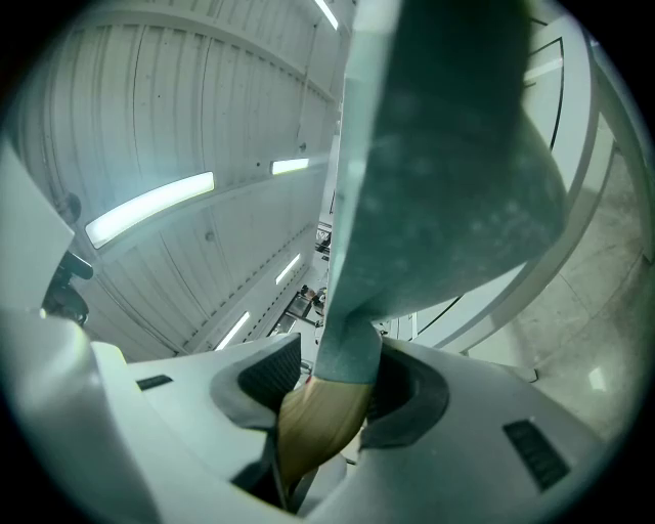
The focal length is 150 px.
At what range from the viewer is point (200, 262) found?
67.26 inches

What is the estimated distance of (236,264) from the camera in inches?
96.39

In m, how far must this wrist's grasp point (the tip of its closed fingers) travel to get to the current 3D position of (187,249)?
2.138

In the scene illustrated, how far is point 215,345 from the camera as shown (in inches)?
94.47

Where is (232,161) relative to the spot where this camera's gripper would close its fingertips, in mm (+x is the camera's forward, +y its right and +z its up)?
(1503, -1192, 1325)

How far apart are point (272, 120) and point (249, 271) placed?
2703mm

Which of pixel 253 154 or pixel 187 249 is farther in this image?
pixel 253 154

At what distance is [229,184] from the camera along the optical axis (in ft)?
5.699

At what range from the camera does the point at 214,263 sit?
195.9 centimetres

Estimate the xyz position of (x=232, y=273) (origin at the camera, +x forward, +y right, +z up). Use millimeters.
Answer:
(2426, -1610, -242)

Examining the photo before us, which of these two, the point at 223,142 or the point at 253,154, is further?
the point at 253,154

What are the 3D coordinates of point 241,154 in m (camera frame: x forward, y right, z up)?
(1.670, -1.135, 1.416)

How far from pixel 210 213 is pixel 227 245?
23.83 inches

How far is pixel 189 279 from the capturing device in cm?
161.2

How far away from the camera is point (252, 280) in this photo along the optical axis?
2962mm

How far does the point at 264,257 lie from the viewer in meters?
3.214

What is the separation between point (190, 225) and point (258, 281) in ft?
6.031

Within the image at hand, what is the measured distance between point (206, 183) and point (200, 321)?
6.750 ft

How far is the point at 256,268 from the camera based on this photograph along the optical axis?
3.071 meters

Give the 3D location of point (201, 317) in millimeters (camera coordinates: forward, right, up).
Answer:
(1935, -1947, -906)

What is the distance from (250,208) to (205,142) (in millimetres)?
1177

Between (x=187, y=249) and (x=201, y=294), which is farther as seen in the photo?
(x=201, y=294)

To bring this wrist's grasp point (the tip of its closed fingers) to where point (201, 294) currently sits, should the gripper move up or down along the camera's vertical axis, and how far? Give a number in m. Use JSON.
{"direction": "down", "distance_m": 0.448}

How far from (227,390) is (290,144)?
3358 mm
